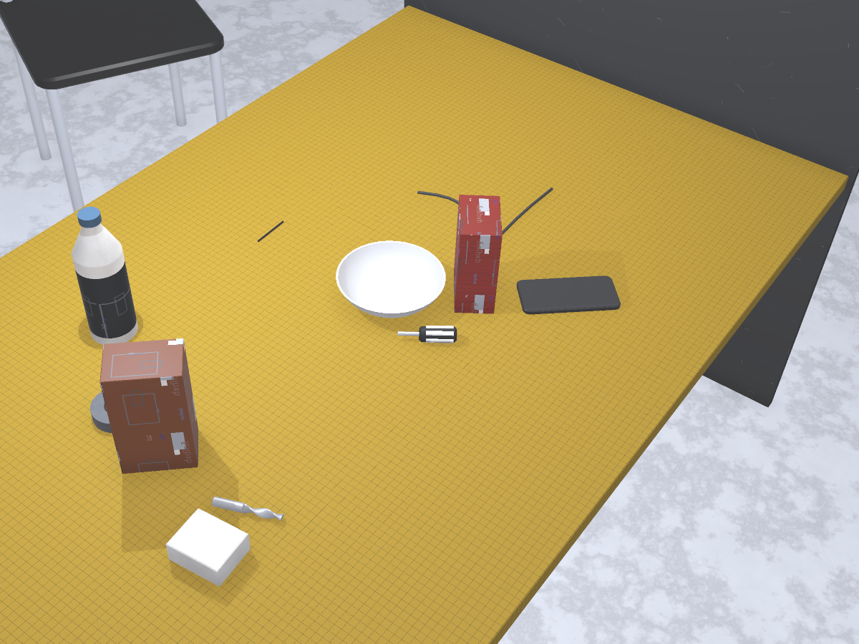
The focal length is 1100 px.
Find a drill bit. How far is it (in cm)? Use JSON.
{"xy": [244, 508], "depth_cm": 138.5}
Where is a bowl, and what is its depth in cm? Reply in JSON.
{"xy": [390, 278], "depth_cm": 171.9}
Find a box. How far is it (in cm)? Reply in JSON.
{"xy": [150, 405], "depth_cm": 134.6}
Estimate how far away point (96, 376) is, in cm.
155.1
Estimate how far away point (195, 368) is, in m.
1.57
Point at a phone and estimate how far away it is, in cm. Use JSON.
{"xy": [568, 295], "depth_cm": 170.1}
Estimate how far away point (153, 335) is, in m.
1.61
